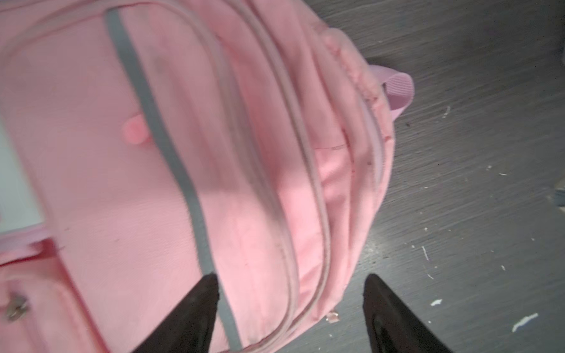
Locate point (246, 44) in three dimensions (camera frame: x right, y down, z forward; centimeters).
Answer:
(-2.2, -7.7, 12.9)

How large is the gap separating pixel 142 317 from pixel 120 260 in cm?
4.1

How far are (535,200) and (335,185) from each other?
24.5 centimetres

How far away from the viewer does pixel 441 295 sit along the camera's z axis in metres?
0.233

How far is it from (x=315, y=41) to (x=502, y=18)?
207mm

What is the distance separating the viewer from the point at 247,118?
0.417 ft

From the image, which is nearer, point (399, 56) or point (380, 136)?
point (380, 136)

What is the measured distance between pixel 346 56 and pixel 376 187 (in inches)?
3.19

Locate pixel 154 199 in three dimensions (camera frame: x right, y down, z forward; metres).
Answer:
(-0.080, 0.013, 0.136)

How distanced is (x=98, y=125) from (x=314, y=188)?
136 millimetres

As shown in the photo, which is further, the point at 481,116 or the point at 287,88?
the point at 481,116

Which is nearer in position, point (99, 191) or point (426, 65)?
point (99, 191)

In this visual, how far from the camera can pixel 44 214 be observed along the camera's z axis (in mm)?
139

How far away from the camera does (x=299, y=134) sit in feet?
0.442

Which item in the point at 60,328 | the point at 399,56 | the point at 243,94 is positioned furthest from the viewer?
the point at 399,56

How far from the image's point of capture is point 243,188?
0.129 m

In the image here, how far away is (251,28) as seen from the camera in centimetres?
12.8

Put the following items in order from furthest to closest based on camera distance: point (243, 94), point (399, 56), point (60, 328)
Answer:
1. point (399, 56)
2. point (60, 328)
3. point (243, 94)

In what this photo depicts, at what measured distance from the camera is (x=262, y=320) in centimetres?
15.2

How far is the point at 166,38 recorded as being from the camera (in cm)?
11.7

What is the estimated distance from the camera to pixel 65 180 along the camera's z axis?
5.29 inches

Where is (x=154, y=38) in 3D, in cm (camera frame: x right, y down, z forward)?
(-7.0, -7.2, 11.6)

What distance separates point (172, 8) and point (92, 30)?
1.80 inches
